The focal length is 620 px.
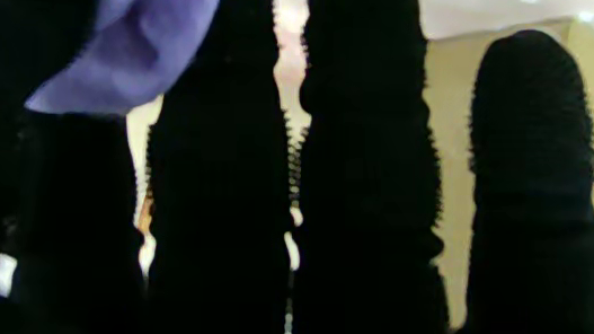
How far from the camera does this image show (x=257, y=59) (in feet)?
0.33

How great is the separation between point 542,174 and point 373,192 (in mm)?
34

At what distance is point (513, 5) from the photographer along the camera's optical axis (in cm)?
24.1

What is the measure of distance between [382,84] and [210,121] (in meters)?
0.03

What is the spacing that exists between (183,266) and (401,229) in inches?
1.37

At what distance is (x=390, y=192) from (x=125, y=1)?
0.166ft

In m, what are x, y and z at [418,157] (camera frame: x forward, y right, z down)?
(0.102, 0.019, -0.002)

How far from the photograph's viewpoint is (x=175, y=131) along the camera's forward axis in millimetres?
97

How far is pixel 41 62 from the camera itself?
0.07 meters

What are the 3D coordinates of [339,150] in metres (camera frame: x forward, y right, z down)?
(0.101, 0.006, -0.003)

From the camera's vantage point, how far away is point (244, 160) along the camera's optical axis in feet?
0.33

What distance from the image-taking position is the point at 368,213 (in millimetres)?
100

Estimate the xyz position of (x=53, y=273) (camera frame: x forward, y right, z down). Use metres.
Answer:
(0.106, -0.044, 0.019)

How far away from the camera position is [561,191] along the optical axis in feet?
0.38

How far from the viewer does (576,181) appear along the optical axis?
11.7cm

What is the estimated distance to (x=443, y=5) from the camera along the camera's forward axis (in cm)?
25.3

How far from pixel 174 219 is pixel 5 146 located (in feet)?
0.12
